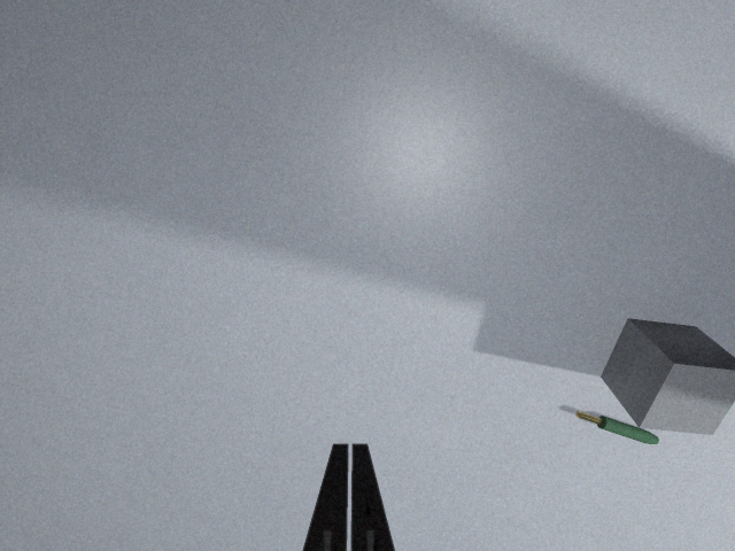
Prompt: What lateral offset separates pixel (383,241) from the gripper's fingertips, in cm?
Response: 1.5cm to the right

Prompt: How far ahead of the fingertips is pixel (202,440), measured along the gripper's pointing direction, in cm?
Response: 12.9cm

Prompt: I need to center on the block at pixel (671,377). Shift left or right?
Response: right

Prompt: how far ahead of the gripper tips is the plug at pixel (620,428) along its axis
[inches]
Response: 4.8in

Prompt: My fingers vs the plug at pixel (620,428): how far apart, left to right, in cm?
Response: 16.3cm to the right

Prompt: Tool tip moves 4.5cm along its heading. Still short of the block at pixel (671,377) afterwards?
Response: yes

